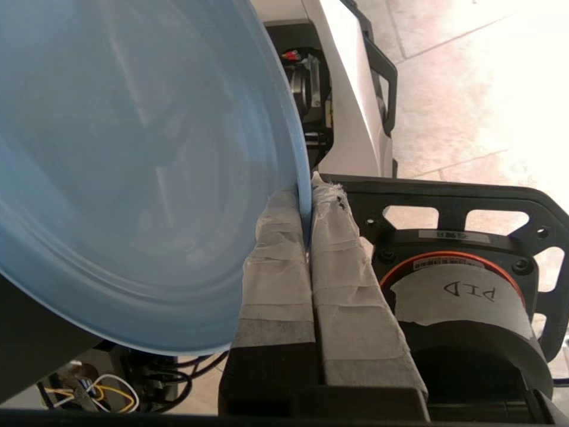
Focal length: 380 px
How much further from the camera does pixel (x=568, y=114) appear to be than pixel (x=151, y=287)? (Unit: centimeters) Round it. 77 centimetres
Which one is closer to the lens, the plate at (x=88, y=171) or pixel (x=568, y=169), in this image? the plate at (x=88, y=171)
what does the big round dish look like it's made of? probably plastic
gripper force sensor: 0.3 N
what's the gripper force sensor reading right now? 0.3 N
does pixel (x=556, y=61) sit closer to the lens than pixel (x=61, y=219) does nope
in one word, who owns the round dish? unknown
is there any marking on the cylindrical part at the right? yes, there's dark handwriting on a pale strip of tape stuck to it.
